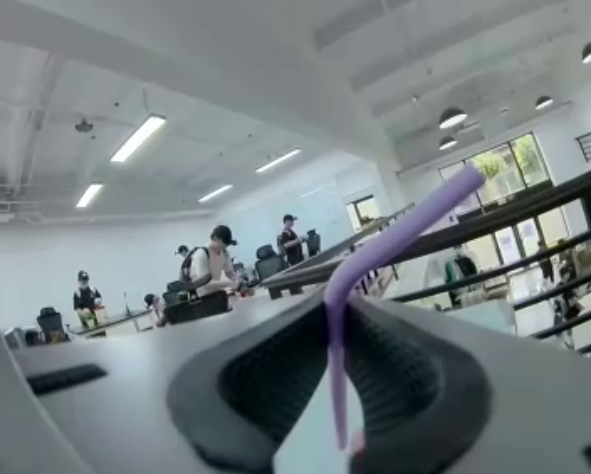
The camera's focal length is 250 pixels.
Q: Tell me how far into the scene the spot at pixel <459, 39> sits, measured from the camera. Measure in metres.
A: About 2.93 m
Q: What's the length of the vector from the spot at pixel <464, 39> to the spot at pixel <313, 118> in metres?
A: About 3.51 m
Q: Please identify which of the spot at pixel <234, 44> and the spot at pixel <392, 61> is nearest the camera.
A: The spot at pixel <234, 44>
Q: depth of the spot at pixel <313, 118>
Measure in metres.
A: About 2.27 m
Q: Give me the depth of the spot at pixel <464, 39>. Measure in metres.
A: About 2.88 m
